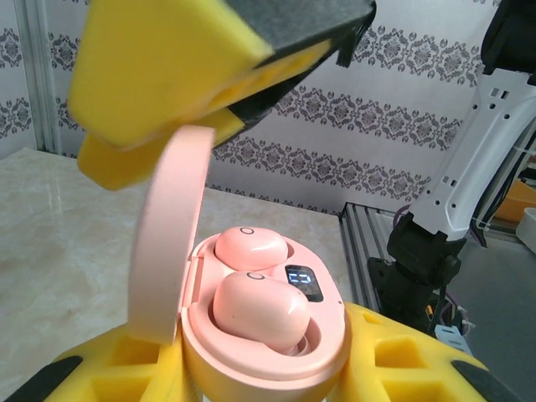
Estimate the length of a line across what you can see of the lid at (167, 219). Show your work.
Real span ≈ 4.4 cm
Edges: (144, 336), (187, 126)
Apparent span = √((187 - 144)² + (336 - 126)²) = 214 px
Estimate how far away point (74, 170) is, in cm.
67.9
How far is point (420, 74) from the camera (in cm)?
63.9
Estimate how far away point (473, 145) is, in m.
0.366
